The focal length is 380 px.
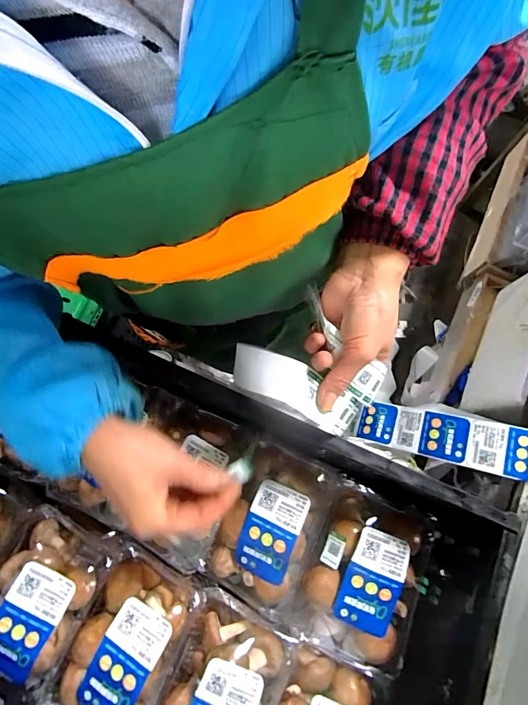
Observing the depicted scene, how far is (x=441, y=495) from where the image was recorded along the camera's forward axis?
1.152 feet

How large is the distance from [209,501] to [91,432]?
10.8 cm

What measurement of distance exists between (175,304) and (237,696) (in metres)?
0.395

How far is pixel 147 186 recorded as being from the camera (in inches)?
7.61

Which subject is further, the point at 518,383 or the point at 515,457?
the point at 518,383

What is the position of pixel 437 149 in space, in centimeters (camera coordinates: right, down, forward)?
(13.1, -15.3, 28.7)

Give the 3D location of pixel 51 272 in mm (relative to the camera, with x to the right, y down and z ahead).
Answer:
(-141, -53, 254)

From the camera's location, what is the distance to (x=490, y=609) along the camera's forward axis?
0.329 m

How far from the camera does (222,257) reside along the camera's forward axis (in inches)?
9.47

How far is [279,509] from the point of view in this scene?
0.424m

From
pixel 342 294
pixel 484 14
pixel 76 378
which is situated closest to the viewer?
pixel 484 14

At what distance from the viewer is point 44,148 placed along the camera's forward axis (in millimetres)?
169

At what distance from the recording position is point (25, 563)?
0.425 m

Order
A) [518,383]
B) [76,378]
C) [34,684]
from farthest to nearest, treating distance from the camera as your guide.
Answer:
[518,383]
[34,684]
[76,378]

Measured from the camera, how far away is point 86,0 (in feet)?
0.415

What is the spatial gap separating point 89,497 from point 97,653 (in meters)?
0.156

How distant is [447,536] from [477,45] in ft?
1.444

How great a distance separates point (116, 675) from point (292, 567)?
0.671ft

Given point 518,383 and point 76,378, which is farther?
point 518,383

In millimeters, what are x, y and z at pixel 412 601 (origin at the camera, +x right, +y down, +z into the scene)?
(165, 276, 424)

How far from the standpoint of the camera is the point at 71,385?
11.23 inches

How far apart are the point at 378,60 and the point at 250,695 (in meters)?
0.527
